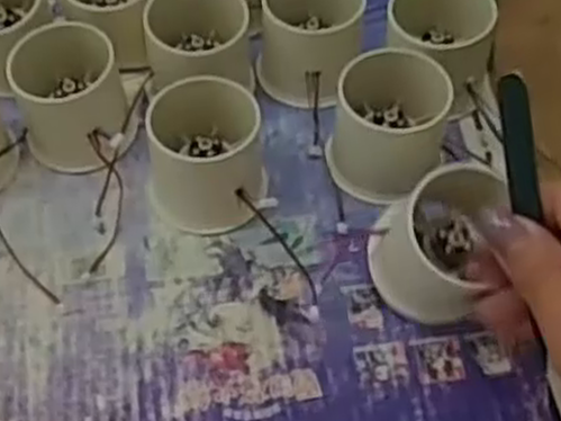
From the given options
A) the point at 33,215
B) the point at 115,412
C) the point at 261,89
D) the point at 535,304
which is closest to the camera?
the point at 535,304

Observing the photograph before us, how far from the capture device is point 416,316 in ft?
1.285

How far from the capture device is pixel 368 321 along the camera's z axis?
1.288 ft

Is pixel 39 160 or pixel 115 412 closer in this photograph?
pixel 115 412

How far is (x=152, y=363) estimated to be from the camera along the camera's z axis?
37.9cm

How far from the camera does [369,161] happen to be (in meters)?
0.424

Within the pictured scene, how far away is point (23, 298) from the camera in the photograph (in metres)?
0.399

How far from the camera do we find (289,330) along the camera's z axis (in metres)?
0.390

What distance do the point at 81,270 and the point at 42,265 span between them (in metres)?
0.019

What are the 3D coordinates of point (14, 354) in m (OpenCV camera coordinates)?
(-0.116, 0.063, 0.383)

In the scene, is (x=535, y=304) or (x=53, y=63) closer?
(x=535, y=304)

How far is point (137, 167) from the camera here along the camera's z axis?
437mm

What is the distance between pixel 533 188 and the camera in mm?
314

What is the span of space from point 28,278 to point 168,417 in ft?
0.317

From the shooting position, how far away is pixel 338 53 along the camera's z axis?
1.484 ft

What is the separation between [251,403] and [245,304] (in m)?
0.048

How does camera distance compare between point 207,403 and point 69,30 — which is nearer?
point 207,403

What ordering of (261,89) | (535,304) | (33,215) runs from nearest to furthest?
(535,304) < (33,215) < (261,89)

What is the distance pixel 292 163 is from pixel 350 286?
0.075 m

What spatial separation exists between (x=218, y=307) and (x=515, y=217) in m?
0.140

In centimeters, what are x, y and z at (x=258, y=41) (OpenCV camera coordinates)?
(-1.2, -8.7, 46.5)

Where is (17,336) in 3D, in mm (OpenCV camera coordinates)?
(-116, 55, 389)

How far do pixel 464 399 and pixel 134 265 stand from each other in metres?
0.157
